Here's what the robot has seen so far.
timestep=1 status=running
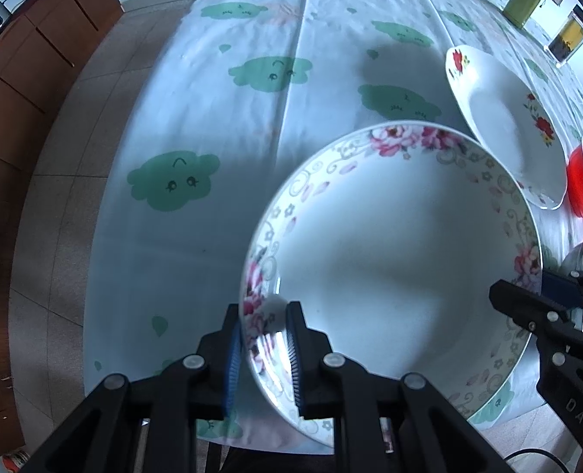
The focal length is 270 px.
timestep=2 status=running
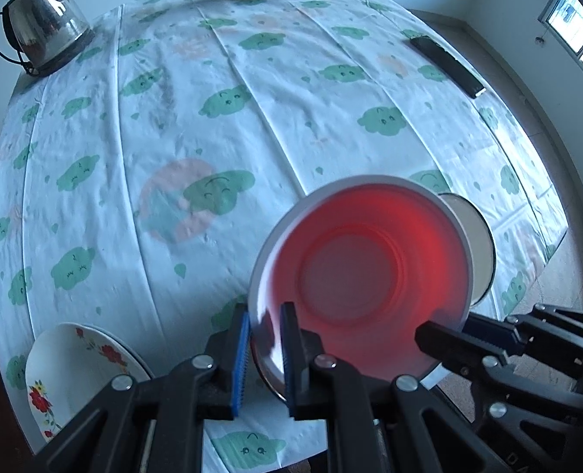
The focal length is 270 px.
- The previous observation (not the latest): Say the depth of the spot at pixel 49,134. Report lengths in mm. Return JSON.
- {"estimate_mm": 1060}
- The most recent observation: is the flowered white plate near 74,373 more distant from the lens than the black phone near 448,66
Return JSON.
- {"estimate": false}
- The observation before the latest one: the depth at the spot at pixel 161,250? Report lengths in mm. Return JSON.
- {"estimate_mm": 158}
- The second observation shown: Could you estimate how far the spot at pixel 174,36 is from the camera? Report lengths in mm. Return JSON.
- {"estimate_mm": 320}
